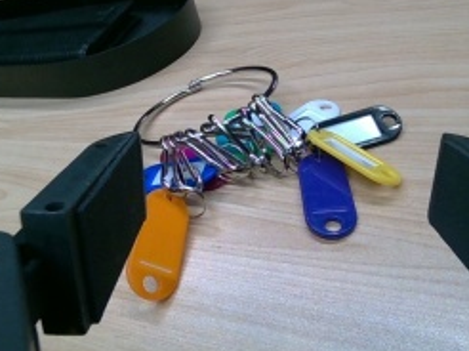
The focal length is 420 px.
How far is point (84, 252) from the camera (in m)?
0.070
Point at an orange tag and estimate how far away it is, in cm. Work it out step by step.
Position in the image: (157, 254)
Opposite edges: (144, 298), (176, 196)
Apparent size = √((176 − 144)² + (298 − 196)²) = 107 px
Real size ≈ 4.4 cm
Distance = focal length × real size ÷ apparent size = 420 × 4.4 ÷ 107 = 17.3 cm
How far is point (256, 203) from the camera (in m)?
0.191
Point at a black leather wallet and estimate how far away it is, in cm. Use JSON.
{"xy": [58, 35], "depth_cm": 35.4}
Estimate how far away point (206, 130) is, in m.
0.201
